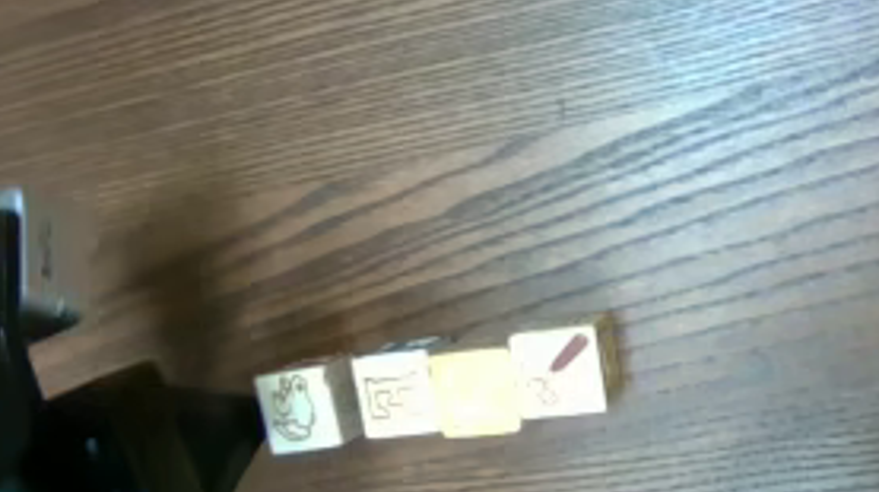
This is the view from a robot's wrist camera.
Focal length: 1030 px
(1) gripper aperture needed for the block @ column 303, row 395 in metres?
Solution: 0.03
(2) I want to know how far the block @ column 303, row 395 is from the camera. Answer in metres.
Solution: 0.38
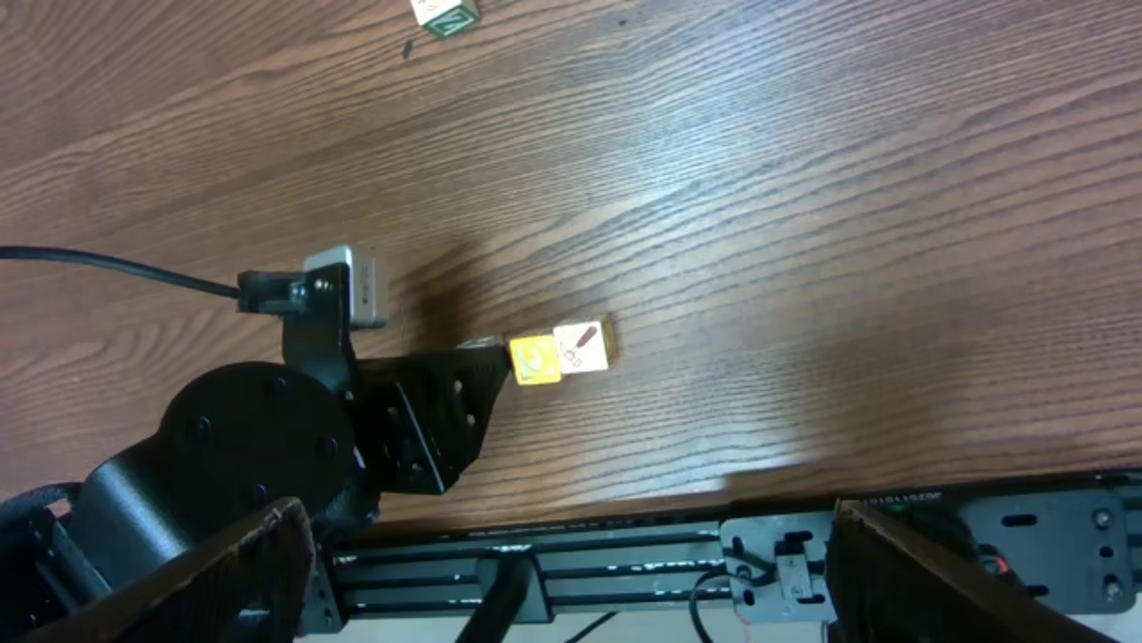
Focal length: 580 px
(3) I want to know how far the block @ column 532, row 347 is from the camera. Answer in metres.
Solution: 0.36
